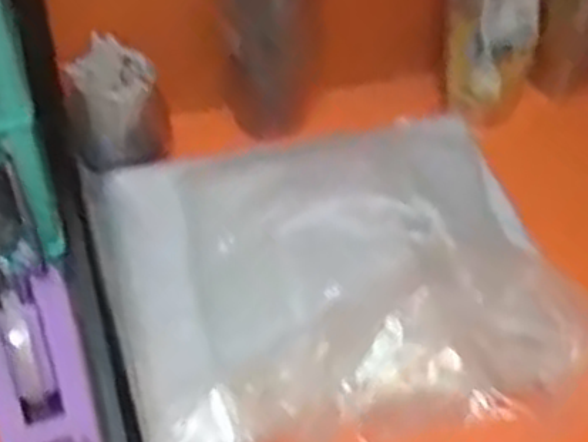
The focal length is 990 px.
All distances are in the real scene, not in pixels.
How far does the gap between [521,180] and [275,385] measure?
36.7cm

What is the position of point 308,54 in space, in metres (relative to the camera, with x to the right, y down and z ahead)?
(0.012, -0.144, 0.866)

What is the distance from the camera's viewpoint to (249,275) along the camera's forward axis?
679mm

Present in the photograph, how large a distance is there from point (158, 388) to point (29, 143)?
219 millimetres

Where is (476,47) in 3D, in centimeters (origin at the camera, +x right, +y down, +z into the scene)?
(16.1, -15.2, 87.7)

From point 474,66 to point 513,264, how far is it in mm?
250

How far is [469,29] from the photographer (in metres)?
0.874

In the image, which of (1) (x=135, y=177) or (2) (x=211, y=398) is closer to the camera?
(2) (x=211, y=398)

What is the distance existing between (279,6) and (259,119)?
120 millimetres

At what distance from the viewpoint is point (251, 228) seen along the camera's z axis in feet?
2.345

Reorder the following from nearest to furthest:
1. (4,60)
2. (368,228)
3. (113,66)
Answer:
(368,228)
(4,60)
(113,66)

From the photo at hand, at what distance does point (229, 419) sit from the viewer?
63.4 cm

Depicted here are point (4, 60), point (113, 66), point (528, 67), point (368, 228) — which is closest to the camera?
point (368, 228)

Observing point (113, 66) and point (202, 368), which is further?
point (113, 66)

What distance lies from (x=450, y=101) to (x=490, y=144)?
0.053 m

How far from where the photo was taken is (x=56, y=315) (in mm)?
748

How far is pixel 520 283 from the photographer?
688 mm

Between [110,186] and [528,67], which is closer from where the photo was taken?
[110,186]

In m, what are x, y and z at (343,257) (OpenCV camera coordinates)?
(0.032, 0.023, 0.627)

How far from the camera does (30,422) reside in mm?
713

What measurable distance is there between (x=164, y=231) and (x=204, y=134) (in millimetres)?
176

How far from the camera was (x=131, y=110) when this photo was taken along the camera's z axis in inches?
32.45

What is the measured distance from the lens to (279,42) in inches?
33.01
